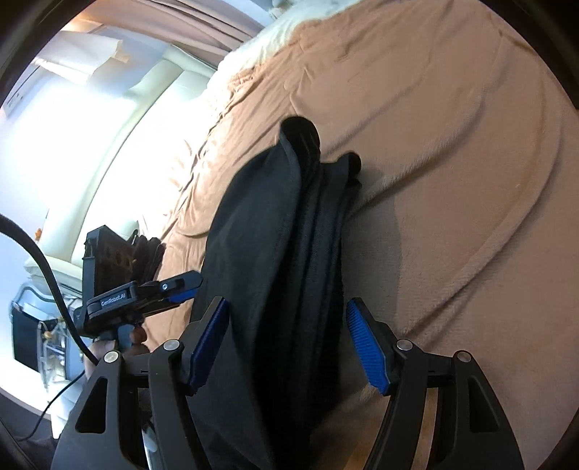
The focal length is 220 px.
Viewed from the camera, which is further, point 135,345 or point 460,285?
point 135,345

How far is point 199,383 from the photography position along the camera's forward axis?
6.5cm

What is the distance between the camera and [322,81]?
257 mm

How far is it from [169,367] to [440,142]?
179mm

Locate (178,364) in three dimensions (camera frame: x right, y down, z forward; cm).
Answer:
(-3.8, 4.1, 6.7)

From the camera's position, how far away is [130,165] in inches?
37.27

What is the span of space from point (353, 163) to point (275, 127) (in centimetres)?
20.2

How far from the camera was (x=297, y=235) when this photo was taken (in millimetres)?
117

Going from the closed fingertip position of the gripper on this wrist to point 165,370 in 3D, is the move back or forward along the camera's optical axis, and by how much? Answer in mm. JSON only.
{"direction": "back", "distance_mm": 70}

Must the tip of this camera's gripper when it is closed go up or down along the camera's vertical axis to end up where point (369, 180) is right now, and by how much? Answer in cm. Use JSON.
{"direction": "up", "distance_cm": 8.2}

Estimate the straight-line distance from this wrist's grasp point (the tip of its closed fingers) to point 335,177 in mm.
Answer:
82

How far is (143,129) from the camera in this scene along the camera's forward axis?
1.000 m

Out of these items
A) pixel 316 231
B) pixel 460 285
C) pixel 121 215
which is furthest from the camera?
pixel 121 215

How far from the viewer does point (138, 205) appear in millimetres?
940

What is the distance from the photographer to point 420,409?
4.3 centimetres

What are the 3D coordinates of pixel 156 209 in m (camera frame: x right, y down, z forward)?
(-0.534, -0.150, 0.838)

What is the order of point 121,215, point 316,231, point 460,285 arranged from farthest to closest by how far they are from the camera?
point 121,215 > point 316,231 > point 460,285

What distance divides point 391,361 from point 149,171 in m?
1.275

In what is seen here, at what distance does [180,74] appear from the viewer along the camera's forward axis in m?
1.150

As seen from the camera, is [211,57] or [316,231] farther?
[211,57]

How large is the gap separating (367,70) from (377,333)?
0.266 m

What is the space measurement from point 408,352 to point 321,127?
8.64 inches

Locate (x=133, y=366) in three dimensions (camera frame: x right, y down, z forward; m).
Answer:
(-0.055, 0.044, 0.062)

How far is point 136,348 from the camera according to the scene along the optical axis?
0.456 ft

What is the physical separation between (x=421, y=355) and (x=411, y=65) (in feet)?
0.790

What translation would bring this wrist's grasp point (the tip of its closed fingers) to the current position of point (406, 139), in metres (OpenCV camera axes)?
(0.082, -0.111, 0.005)

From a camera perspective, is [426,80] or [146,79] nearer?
[426,80]
